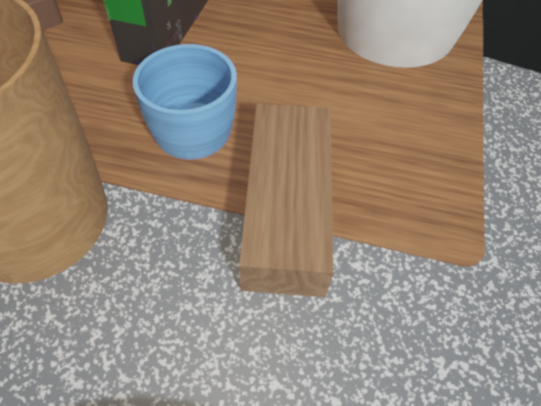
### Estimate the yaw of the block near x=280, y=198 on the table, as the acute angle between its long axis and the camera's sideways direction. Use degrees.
87

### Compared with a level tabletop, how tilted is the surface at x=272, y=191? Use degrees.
0

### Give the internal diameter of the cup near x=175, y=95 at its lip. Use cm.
5.0

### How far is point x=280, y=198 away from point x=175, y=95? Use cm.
10.8

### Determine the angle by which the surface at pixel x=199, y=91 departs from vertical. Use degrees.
10

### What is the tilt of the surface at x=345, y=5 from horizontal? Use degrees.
83

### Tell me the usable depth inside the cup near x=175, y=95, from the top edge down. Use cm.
3.8

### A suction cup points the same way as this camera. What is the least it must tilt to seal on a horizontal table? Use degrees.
35

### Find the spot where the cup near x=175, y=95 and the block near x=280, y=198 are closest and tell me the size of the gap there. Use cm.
1.2

